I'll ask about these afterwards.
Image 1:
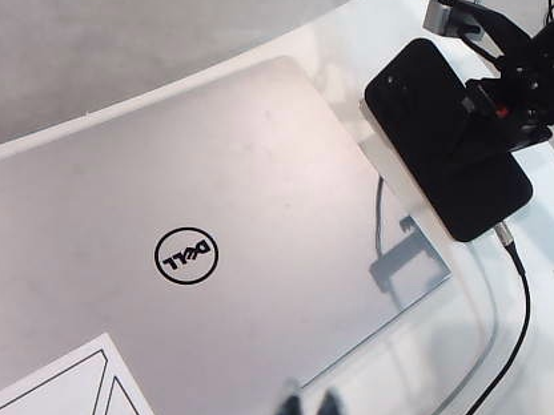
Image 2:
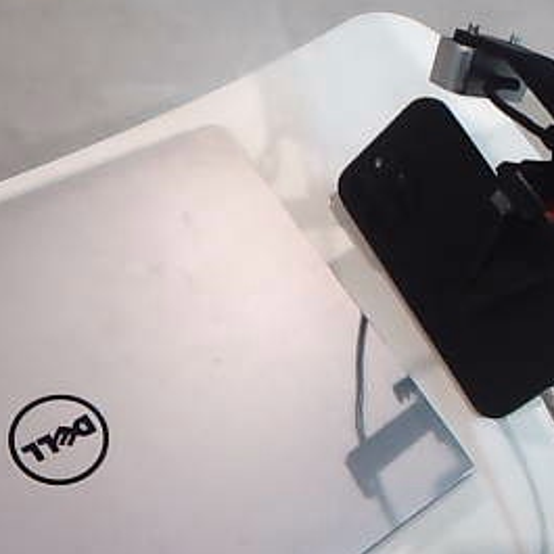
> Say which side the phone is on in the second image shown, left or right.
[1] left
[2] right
2
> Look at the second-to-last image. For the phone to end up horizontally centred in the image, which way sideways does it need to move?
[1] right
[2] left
2
